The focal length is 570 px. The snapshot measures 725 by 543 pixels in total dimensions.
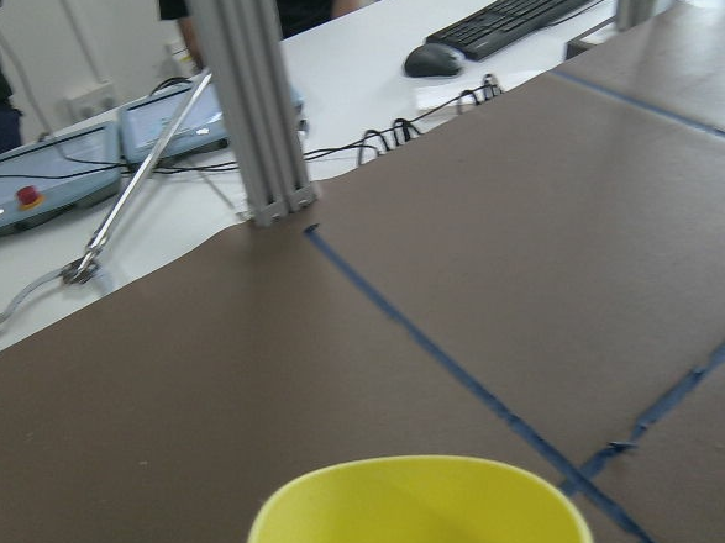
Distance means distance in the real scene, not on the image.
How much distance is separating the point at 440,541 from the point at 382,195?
46.3cm

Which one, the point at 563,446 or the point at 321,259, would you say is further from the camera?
the point at 321,259

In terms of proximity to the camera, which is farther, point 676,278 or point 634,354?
point 676,278

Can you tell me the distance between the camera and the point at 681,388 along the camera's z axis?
15.19 inches

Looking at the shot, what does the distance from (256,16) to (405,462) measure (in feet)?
1.339

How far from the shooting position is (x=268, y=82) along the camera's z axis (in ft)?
1.660

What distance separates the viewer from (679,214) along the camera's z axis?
0.514 m

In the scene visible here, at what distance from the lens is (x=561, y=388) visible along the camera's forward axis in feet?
1.313

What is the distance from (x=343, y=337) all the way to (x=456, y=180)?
23.2 cm

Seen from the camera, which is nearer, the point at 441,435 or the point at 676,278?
the point at 441,435

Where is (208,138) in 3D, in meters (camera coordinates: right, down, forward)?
(-0.231, -0.199, 0.867)

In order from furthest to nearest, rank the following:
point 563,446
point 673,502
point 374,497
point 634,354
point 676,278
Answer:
point 676,278 > point 634,354 > point 563,446 > point 673,502 > point 374,497

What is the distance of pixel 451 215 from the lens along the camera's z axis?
0.561 meters

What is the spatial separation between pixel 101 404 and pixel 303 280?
0.192 metres

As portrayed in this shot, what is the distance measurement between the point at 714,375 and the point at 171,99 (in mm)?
896

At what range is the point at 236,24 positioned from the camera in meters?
0.461

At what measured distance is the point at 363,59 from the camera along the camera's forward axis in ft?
3.542

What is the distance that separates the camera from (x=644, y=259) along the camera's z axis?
0.479 m

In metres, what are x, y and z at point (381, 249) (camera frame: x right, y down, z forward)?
(0.017, -0.020, 0.539)

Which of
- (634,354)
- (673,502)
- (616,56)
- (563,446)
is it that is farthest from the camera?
(616,56)

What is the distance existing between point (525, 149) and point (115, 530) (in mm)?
520

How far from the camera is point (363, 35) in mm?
1174

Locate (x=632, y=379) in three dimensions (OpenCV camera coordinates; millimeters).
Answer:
(188, 75, 396)
